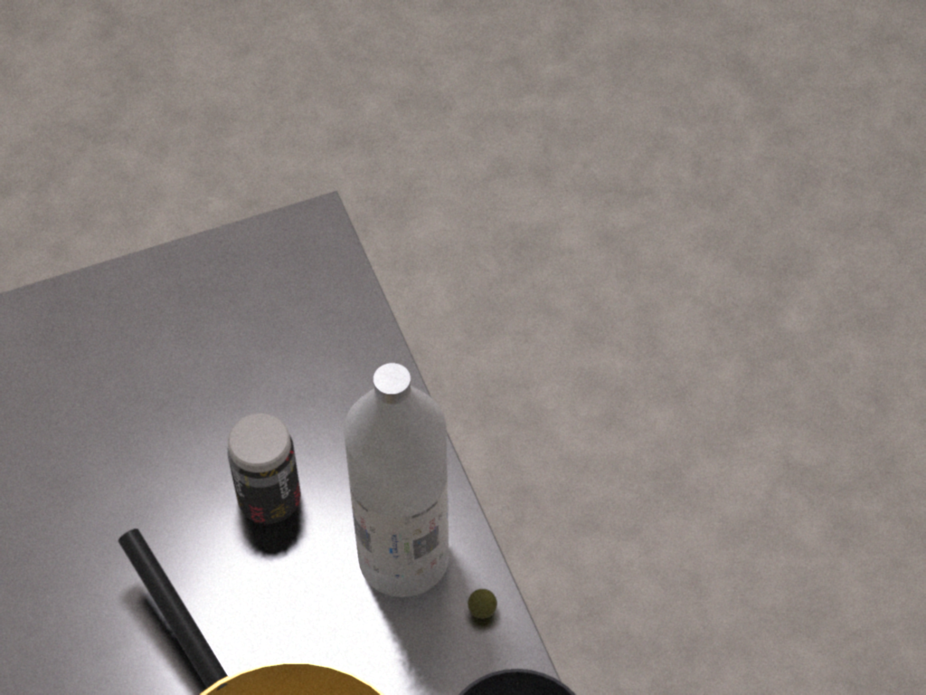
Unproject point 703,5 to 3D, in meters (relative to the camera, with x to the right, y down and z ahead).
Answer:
(0.411, -0.582, 3.108)

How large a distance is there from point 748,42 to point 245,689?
5.808ft

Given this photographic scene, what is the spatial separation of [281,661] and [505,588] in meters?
0.229

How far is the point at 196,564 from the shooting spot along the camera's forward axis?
1.749 m

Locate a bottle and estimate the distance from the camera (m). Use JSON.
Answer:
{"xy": [398, 484], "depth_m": 1.552}

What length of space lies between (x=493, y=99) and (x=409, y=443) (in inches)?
60.82

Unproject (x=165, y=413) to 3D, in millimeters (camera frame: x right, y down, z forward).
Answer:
(-301, 66, 1845)

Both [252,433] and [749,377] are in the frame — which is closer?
[252,433]

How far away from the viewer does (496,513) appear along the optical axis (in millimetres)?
2555

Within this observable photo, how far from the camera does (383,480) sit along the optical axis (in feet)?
5.077

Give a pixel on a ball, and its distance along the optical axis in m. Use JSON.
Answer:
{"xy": [482, 603], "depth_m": 1.695}

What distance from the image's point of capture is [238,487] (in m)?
1.728

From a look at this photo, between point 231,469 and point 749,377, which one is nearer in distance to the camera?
point 231,469

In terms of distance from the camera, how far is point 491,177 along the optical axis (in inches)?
114.02

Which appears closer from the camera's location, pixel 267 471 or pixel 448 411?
pixel 267 471

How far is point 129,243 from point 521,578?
0.831 metres

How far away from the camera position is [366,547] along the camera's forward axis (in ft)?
5.489

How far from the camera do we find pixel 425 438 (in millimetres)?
1534

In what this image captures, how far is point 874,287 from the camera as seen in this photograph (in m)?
2.773
